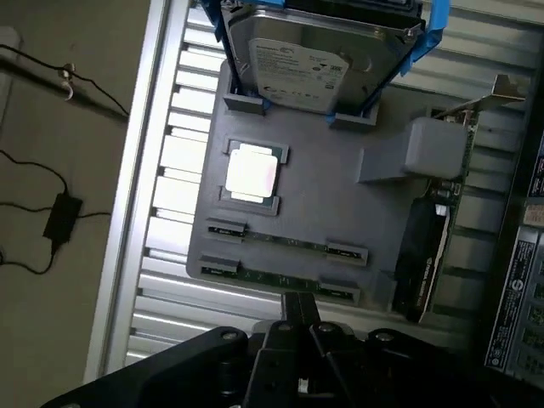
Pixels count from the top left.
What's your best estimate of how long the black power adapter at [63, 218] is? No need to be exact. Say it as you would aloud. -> Twenty-one centimetres.
